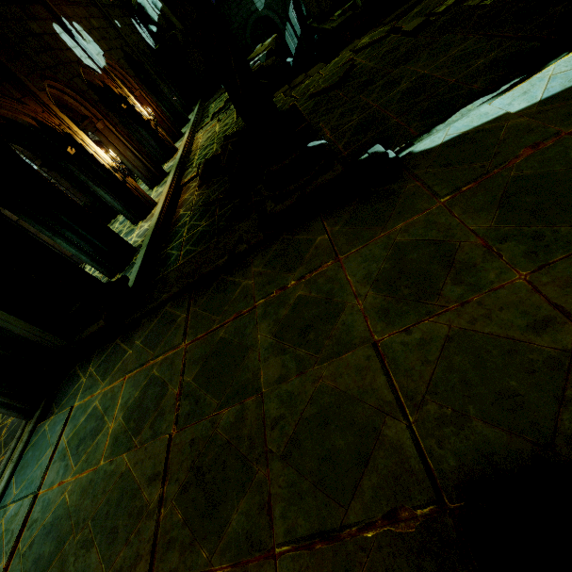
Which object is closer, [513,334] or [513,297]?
[513,334]

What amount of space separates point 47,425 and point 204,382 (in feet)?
10.2

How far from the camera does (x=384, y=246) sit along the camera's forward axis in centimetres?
299

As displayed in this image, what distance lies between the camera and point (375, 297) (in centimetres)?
269

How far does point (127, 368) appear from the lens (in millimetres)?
4175

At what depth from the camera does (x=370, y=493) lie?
5.99 ft

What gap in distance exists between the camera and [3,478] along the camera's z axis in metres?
4.22

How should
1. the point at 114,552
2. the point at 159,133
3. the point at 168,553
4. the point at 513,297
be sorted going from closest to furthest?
the point at 513,297
the point at 168,553
the point at 114,552
the point at 159,133

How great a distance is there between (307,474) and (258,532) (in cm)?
51

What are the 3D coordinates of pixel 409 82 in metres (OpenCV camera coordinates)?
(2.67, -4.41, 6.49)

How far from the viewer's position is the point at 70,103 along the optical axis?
10.5 m

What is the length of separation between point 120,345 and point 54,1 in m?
15.9

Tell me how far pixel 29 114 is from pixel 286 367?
408 inches

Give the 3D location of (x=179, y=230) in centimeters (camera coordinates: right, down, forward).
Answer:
(-314, -164, 880)

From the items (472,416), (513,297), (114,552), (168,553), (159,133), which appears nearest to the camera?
(472,416)

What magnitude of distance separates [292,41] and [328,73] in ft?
94.9

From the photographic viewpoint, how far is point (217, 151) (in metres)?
11.4

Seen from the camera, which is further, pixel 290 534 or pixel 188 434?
pixel 188 434

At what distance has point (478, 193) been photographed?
2.75 metres

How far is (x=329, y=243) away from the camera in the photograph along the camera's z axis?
135 inches

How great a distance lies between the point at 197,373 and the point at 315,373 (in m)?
1.57

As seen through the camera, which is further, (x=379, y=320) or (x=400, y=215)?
(x=400, y=215)

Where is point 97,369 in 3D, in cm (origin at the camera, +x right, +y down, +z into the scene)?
(-298, 132, 473)
